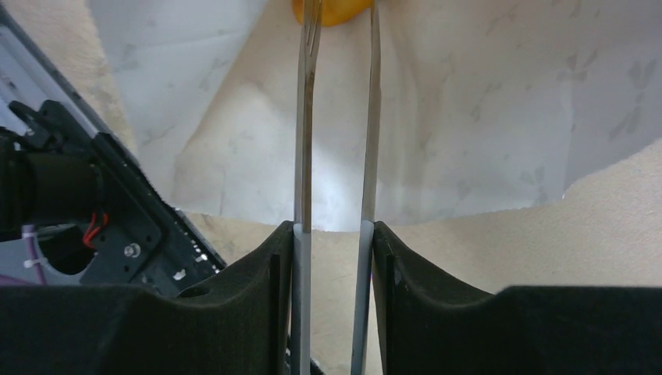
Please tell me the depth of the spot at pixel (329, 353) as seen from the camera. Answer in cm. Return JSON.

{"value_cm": 26.7}

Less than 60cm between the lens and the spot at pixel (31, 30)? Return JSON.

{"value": true}

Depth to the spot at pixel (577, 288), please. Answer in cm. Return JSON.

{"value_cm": 3.5}

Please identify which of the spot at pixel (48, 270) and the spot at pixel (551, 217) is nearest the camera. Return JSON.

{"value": "spot at pixel (551, 217)"}

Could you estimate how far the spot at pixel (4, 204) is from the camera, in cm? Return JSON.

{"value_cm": 23.7}

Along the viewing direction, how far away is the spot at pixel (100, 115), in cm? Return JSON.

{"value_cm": 33.3}

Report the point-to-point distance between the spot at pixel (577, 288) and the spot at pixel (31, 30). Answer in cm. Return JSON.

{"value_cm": 51.5}

